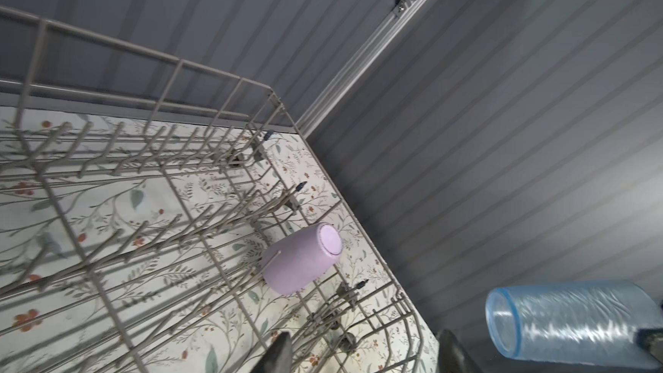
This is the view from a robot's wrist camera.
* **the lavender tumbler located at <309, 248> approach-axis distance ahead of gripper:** 21 centimetres.
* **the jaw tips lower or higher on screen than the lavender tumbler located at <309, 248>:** Lower.
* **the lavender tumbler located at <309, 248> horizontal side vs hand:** Left.
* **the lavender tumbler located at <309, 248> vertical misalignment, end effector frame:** Down 12 centimetres.
